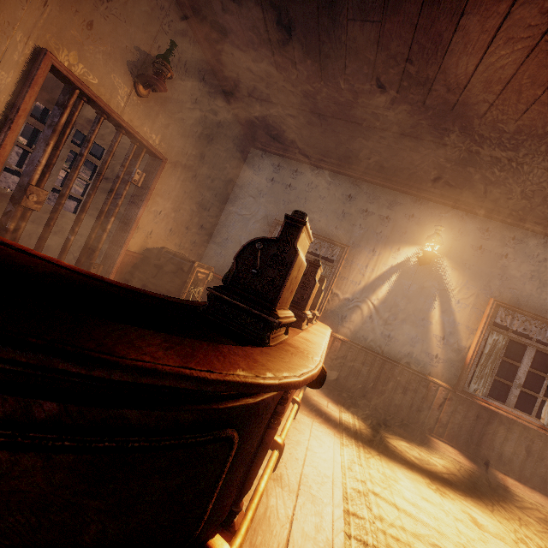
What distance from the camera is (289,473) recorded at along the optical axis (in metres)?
2.04

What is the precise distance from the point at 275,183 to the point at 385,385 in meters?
4.34

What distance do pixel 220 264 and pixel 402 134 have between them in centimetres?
388

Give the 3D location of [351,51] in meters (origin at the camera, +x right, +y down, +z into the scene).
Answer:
(0.86, -2.47, 3.04)

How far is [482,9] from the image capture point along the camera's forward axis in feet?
7.29

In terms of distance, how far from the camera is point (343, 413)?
3.69 m

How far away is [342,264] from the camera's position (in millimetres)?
5082

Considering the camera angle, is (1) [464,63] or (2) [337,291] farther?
(2) [337,291]

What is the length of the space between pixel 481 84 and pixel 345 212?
2.70 meters

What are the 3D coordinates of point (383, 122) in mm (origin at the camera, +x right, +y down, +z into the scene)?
(1538, -2142, 3861)

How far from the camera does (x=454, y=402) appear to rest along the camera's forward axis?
444 centimetres

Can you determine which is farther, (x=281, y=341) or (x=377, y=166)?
(x=377, y=166)

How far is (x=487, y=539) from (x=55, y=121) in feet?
17.0

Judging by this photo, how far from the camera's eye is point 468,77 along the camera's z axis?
278cm

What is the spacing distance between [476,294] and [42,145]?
612cm

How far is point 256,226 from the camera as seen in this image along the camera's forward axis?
222 inches

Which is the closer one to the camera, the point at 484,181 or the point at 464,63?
the point at 464,63

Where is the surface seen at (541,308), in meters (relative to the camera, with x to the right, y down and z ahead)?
(4.28, 0.55, 4.38)

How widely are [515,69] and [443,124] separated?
0.94 meters

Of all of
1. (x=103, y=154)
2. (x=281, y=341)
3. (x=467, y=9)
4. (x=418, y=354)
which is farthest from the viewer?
(x=103, y=154)

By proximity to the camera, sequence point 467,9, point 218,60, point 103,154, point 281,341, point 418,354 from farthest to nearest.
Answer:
point 103,154 → point 418,354 → point 218,60 → point 467,9 → point 281,341

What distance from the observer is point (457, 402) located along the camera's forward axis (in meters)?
4.43

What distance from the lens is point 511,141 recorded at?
329 centimetres
